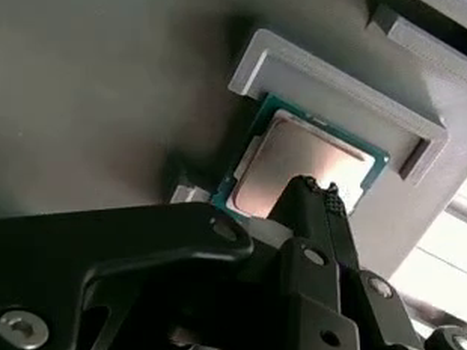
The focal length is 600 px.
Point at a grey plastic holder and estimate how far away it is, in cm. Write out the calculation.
Pixel: (274, 65)
Endpoints: (242, 56), (436, 156)
Apparent size = √((436 − 242)² + (156 − 56)²) = 218 px
Real size ≈ 5.8 cm
Depth = focal length × real size ÷ apparent size = 600 × 5.8 ÷ 218 = 16.0 cm
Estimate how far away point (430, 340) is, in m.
0.118
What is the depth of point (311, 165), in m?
0.161
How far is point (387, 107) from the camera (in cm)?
15.4
